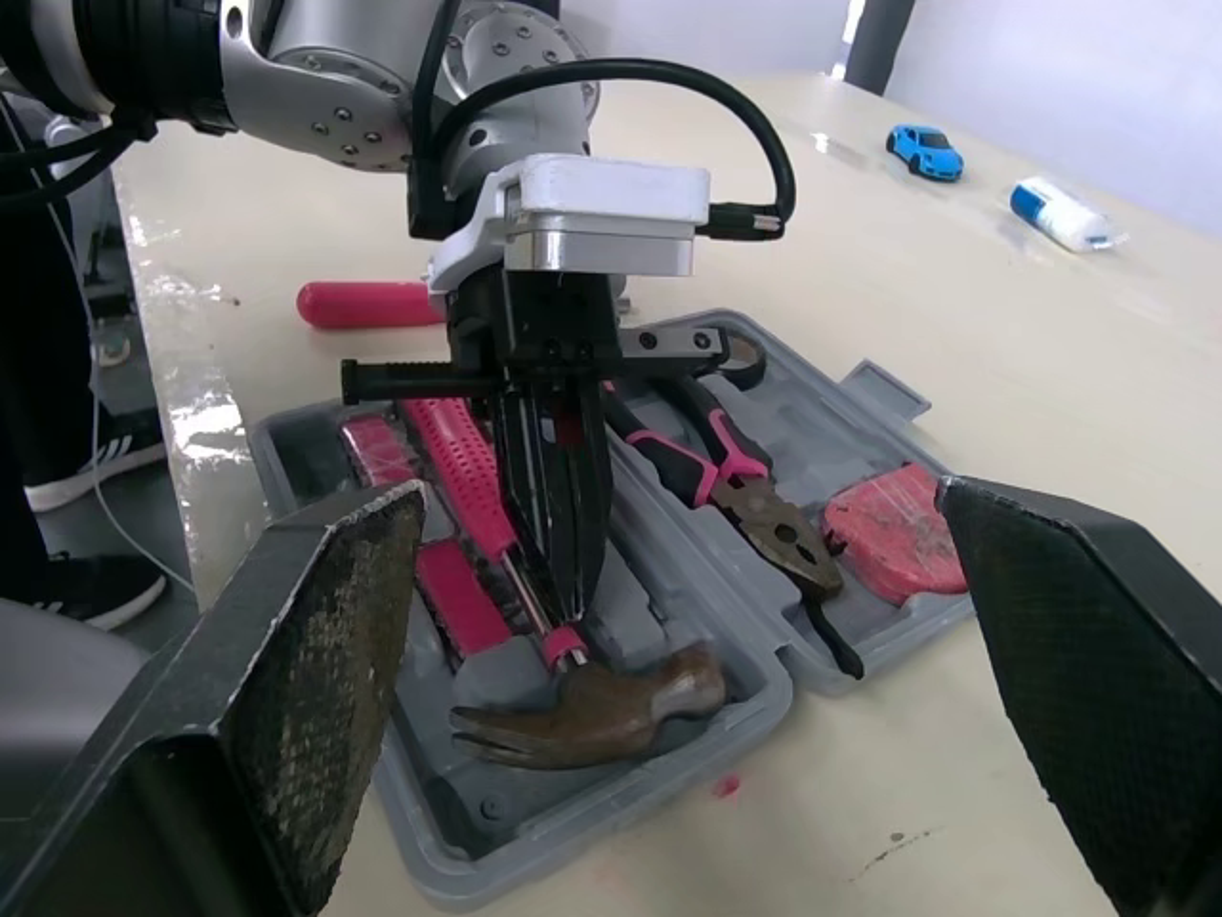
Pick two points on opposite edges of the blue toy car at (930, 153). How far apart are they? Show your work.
True size ≈ 6.8 cm
Edges: (889, 148), (961, 157)
Size in the image = √((961 − 889)² + (157 − 148)²) = 73 px
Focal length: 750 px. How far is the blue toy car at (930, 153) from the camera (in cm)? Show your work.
Distance from the camera = focal length × true size ÷ size in the image = 750 × 6.8 ÷ 73 = 69.9 cm
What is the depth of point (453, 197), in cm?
24.2
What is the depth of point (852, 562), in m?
0.27
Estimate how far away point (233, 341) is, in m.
0.36
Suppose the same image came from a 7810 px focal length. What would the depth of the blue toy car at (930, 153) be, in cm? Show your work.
Distance from the camera = focal length × true size ÷ size in the image = 7810 × 6.8 ÷ 73 = 727.5 cm
